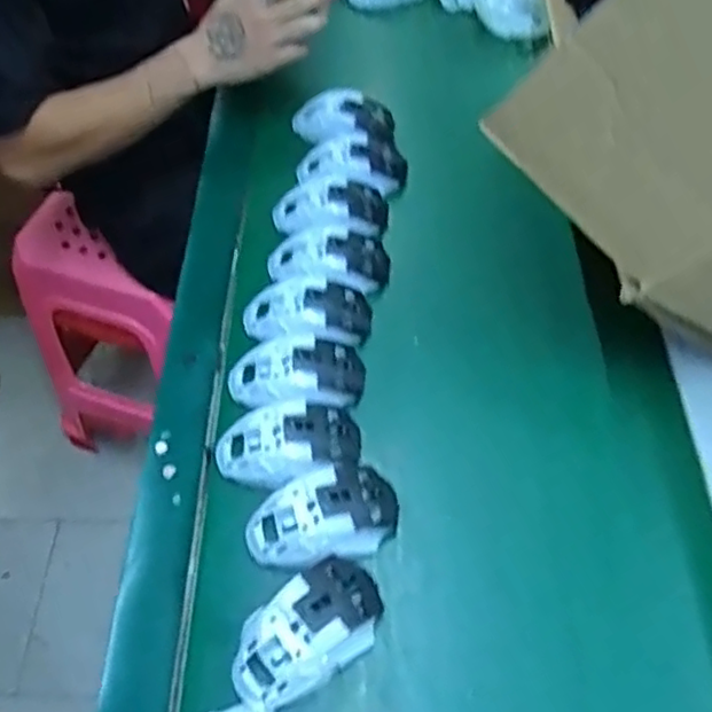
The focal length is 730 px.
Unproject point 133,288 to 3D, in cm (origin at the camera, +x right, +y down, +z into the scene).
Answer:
(-32.2, -9.8, 104.4)

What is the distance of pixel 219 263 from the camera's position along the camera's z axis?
73.0cm

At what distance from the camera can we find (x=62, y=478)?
144.4 cm

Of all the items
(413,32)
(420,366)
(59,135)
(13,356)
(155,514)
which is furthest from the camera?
(13,356)

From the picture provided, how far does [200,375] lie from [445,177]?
0.354 metres

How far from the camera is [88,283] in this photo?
3.453 feet

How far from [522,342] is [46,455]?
1.119m

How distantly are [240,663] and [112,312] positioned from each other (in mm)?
700

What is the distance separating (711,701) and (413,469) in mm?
256

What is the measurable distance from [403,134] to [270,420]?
40.8 centimetres

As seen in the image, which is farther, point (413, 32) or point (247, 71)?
point (413, 32)

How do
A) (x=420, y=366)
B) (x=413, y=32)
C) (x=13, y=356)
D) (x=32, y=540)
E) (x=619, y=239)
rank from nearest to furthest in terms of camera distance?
(x=619, y=239) < (x=420, y=366) < (x=413, y=32) < (x=32, y=540) < (x=13, y=356)

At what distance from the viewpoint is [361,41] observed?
975mm

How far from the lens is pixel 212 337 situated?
2.215ft

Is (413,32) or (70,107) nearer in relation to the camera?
(70,107)

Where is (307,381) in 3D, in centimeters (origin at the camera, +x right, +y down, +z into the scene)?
(-4.1, 2.1, 62.2)

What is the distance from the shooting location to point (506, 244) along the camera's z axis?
2.541 ft

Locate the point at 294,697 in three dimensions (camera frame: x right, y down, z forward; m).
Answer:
(-0.042, 0.230, 0.500)

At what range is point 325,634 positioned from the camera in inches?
19.78

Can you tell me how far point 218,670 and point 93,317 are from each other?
0.715 meters

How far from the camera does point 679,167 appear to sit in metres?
0.489

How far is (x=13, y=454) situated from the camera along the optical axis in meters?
1.496

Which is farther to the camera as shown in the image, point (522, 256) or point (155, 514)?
point (522, 256)
